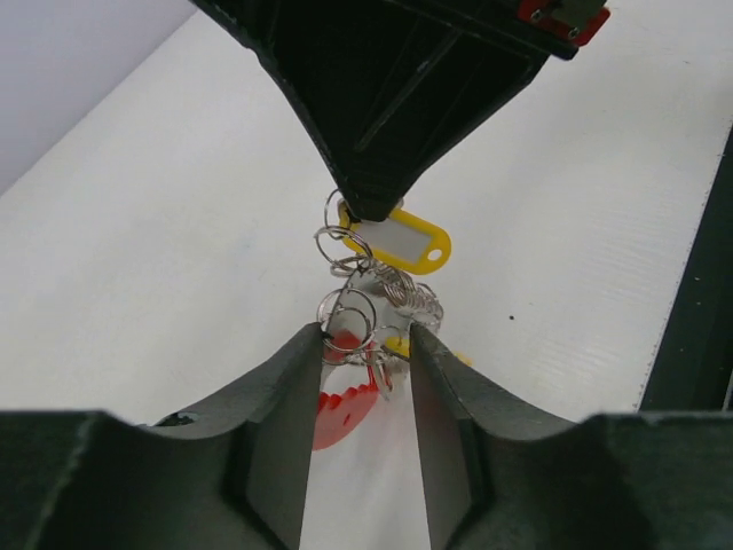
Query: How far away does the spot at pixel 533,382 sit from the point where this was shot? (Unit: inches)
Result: 10.1 inches.
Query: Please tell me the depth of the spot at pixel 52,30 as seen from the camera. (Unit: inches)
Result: 21.3 inches.
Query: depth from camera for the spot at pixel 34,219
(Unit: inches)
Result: 19.7 inches.
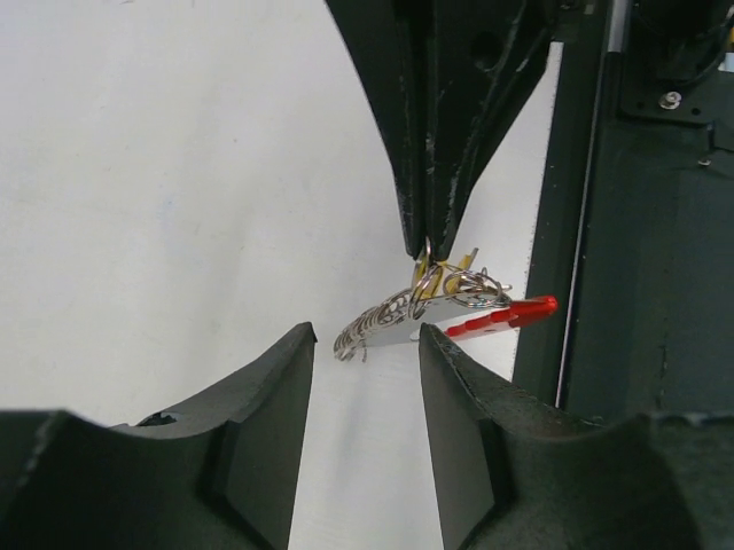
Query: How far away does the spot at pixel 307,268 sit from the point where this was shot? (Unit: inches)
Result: 14.1 inches.
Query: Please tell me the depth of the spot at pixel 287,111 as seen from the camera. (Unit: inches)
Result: 15.4 inches.
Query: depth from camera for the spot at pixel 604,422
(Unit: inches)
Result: 12.2 inches.
